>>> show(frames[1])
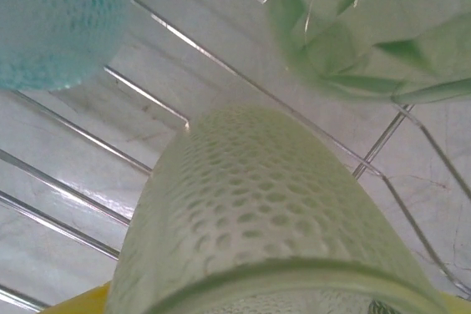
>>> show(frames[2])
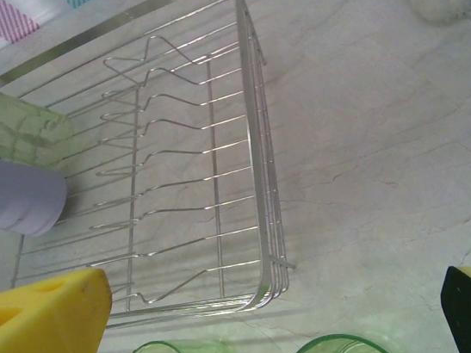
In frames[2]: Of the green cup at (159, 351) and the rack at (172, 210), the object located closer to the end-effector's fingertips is the green cup.
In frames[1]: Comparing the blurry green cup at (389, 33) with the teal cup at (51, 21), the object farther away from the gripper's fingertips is the blurry green cup.
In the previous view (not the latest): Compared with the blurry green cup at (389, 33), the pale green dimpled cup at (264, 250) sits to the left in the photo.
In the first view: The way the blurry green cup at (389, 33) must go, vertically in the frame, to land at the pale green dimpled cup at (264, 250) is down.
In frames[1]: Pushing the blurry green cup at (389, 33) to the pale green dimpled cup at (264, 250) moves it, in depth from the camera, closer
